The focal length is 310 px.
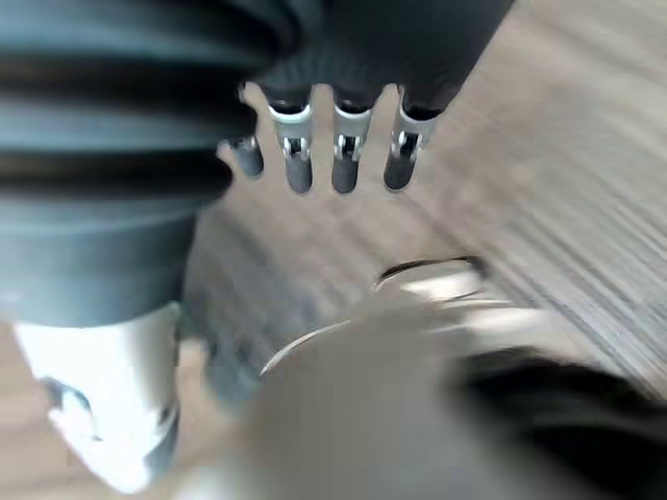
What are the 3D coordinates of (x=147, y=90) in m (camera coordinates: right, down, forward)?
(-0.026, -0.025, 0.047)

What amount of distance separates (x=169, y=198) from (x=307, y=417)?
5.61 inches

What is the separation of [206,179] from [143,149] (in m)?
0.01

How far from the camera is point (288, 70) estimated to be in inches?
2.64

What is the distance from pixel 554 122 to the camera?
531mm

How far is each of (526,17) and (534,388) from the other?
2.284 ft

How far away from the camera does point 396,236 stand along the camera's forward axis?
62.7 cm

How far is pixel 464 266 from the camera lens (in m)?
0.57

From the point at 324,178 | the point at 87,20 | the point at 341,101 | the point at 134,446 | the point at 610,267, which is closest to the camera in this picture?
the point at 87,20

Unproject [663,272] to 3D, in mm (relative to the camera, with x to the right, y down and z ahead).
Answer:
(511, 16, 466)

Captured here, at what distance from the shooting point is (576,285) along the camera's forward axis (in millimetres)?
509

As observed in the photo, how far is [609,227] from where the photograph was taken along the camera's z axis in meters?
0.49

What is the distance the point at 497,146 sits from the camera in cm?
56.3

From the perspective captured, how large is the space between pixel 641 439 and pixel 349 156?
174mm

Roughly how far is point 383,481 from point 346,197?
0.59 meters

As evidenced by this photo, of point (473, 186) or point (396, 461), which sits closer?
point (396, 461)

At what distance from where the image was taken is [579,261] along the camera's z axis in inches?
20.01

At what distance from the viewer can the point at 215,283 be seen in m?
0.80

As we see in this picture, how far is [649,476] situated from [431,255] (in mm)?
493

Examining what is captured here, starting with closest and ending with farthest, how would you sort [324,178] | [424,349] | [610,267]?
[424,349], [610,267], [324,178]

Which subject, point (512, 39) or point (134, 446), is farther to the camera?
point (512, 39)

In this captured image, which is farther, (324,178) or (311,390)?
(324,178)

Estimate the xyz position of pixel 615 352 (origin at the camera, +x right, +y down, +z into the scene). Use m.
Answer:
(0.452, 0.141, 0.484)
